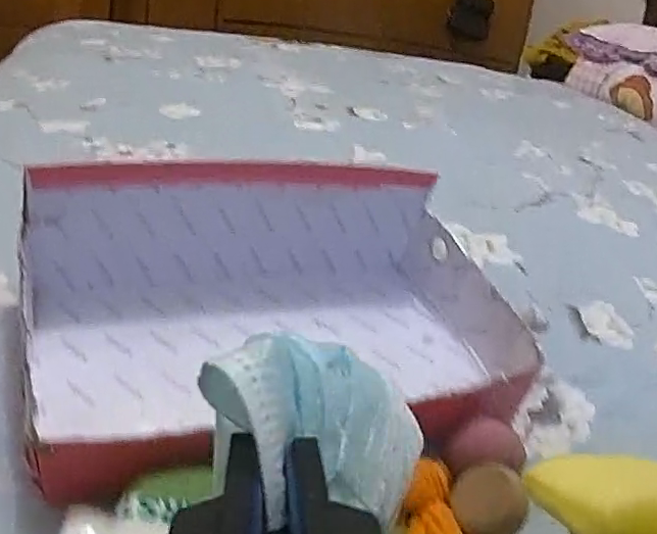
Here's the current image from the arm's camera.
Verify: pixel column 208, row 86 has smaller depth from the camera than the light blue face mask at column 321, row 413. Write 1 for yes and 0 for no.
0
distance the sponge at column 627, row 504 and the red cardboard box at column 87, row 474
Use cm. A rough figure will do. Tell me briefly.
Roughly 21 cm in a straight line.
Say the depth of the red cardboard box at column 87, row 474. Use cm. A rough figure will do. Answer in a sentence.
Its depth is about 25 cm.
